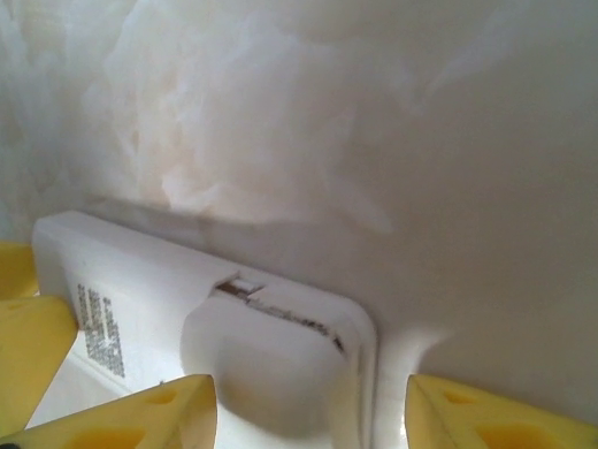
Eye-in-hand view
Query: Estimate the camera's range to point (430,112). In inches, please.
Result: 3 inches
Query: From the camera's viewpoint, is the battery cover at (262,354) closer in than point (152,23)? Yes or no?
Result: Yes
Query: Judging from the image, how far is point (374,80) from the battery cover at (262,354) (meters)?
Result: 0.06 meters
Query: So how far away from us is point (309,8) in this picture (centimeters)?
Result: 9 centimeters
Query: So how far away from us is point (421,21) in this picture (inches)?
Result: 3 inches
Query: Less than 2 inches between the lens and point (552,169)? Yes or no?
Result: No
